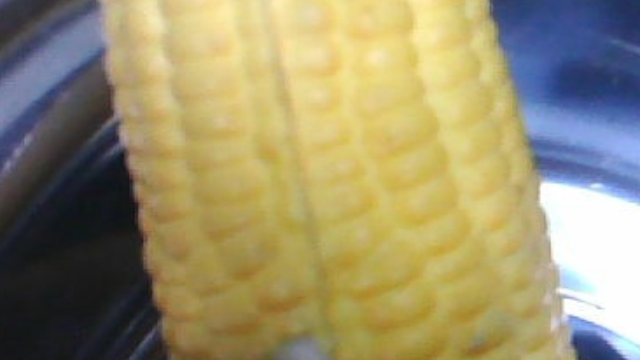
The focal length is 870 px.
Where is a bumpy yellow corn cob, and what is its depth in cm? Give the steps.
Location: (348, 263)
Endpoints: (146, 253), (534, 170)
Apparent span = sqrt((534 - 146)^2 + (253 - 170)^2) = 397 px
Actual span ≈ 4.2 cm
Depth = focal length * actual span / apparent span = 870 * 4.2 / 397 = 9.2 cm
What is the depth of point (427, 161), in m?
0.093
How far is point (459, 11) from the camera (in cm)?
9.1
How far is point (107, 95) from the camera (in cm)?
12.8
